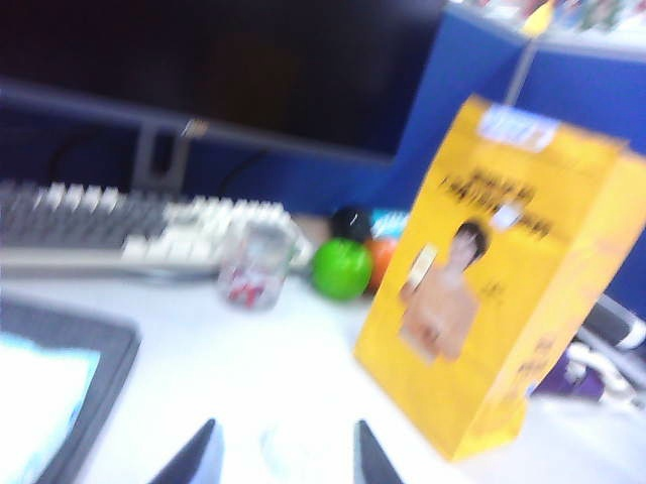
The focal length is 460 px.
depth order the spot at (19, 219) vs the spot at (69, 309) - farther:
the spot at (19, 219)
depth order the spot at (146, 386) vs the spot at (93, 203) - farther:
the spot at (93, 203)
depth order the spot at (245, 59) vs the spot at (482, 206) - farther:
the spot at (245, 59)
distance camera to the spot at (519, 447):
427 millimeters
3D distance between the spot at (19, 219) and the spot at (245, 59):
291 millimeters
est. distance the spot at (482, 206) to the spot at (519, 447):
232 millimeters
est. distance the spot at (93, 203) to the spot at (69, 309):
194 millimeters
